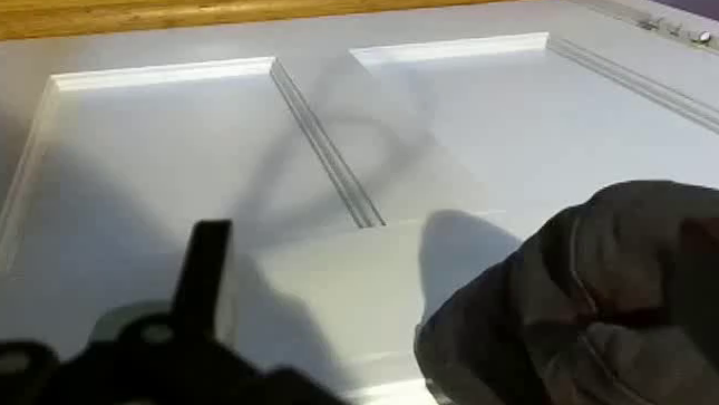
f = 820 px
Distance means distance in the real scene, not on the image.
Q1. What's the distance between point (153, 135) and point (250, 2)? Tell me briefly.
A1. Between point (153, 135) and point (250, 2), the distance is 459 millimeters.

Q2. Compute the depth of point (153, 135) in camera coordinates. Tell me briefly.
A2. The z-distance from the camera to point (153, 135) is 801 millimeters.

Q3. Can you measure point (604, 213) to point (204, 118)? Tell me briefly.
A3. The 3D distance between point (604, 213) and point (204, 118) comes to 568 millimeters.

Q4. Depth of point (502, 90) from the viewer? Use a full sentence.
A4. From the viewpoint of this photo, point (502, 90) is 915 millimeters away.

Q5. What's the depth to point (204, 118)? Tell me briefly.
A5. Point (204, 118) appears at a camera distance of 850 millimeters.

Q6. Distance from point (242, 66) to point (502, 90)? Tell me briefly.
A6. The 3D distance between point (502, 90) and point (242, 66) comes to 320 millimeters.

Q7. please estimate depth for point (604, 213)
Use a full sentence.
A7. From the viewpoint of this photo, point (604, 213) is 358 millimeters away.

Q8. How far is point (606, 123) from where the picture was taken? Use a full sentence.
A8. Relative to the camera, point (606, 123) sits at a depth of 802 millimeters.

